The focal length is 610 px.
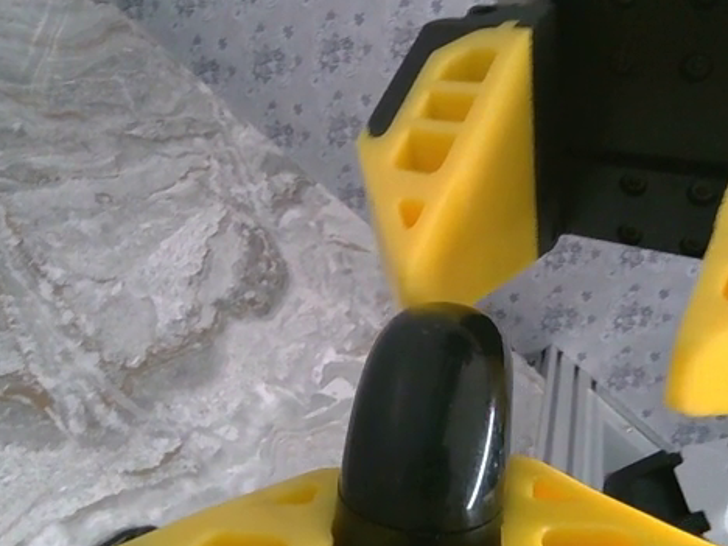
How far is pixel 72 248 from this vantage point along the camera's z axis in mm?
434

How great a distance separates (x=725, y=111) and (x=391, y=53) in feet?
1.903

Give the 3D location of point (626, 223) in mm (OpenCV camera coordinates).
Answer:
(70, -13, 157)

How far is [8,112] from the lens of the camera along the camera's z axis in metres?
0.480

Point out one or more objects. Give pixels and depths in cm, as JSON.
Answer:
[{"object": "charging case", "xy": [420, 434], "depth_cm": 6.8}]

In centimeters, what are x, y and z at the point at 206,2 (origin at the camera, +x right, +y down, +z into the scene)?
(-18.2, -31.4, 71.6)

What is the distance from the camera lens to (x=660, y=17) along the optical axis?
0.125 m

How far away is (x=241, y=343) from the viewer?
46.8 cm

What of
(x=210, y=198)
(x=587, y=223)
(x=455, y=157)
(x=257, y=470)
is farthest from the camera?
(x=210, y=198)

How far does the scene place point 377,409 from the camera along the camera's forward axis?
7.1 cm

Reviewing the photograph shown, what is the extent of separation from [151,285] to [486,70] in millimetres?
377

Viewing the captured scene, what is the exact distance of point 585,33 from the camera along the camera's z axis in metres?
0.136

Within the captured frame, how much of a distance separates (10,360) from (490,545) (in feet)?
1.195

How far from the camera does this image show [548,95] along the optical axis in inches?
5.50

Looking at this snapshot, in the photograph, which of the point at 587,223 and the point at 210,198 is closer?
the point at 587,223

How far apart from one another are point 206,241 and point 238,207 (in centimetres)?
6.6

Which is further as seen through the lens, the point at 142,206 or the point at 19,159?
the point at 142,206

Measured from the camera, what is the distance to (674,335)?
2.293 ft
